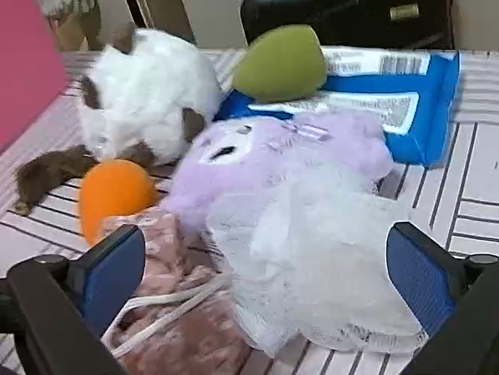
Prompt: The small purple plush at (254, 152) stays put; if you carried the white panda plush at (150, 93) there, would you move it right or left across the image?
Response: right

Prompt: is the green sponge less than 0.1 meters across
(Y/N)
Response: Y

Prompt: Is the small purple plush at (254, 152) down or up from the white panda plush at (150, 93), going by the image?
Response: down

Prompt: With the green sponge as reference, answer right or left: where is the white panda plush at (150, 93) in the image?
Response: left

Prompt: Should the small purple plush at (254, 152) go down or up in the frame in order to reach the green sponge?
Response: up

